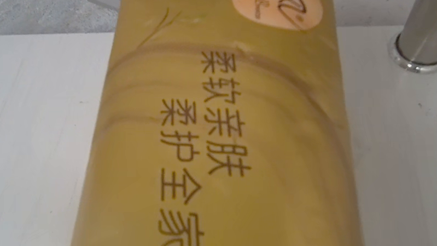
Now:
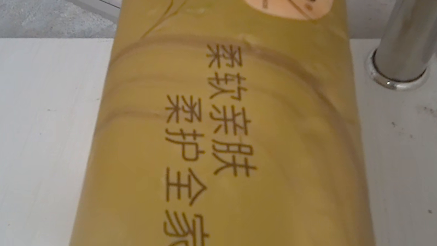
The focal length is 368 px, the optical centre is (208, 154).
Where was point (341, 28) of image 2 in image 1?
moved
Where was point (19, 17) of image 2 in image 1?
[34, 16]
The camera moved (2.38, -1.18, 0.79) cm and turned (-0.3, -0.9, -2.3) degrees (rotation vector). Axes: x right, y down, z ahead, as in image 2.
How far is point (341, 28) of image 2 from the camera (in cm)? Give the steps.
In image 1: it moved, so can't triangulate
Depth by eye ≈ 10.7 cm
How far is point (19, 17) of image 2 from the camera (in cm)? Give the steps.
In image 1: (34, 16)
Lens distortion: small, but non-square pixels can throw off triangulation
Depth by eye ≈ 36.4 cm
